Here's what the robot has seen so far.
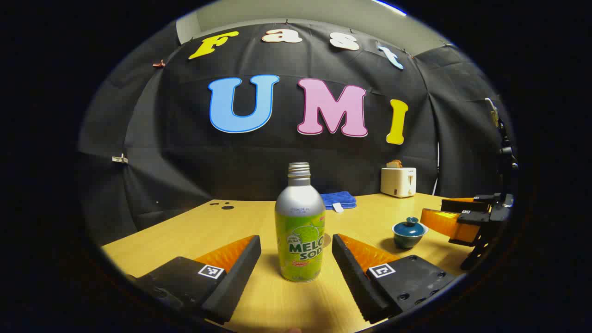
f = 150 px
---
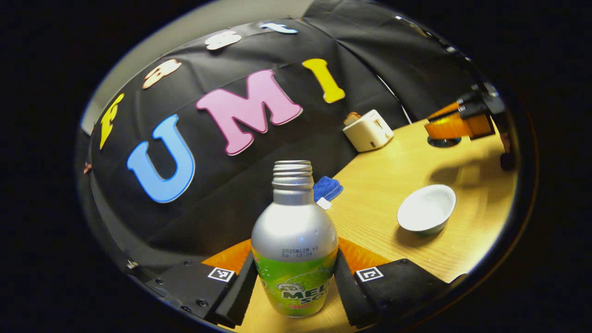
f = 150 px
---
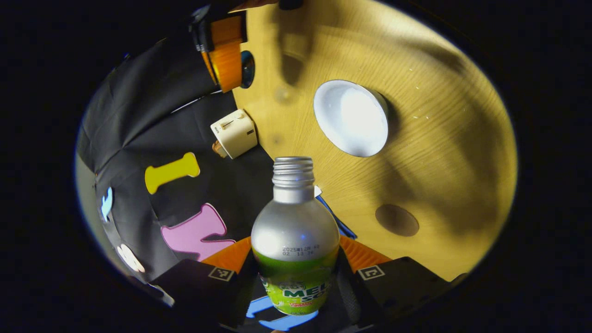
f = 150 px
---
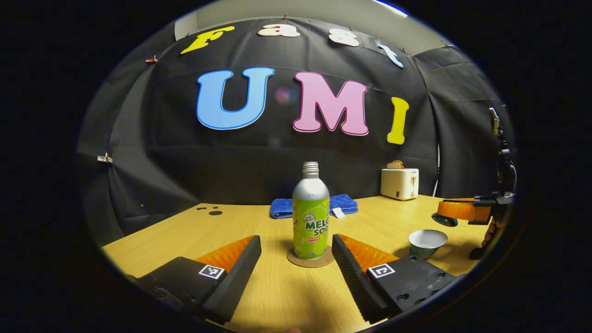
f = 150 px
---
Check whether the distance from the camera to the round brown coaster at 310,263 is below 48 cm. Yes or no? yes
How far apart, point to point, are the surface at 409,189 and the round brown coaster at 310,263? approx. 59.2 cm
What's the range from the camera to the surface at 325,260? approx. 21.1 cm
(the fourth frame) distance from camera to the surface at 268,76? approx. 48.5 cm
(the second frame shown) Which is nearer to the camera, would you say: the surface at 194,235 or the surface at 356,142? the surface at 194,235
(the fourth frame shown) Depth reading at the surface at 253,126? approx. 51.6 cm
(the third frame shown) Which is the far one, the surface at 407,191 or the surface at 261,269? the surface at 407,191
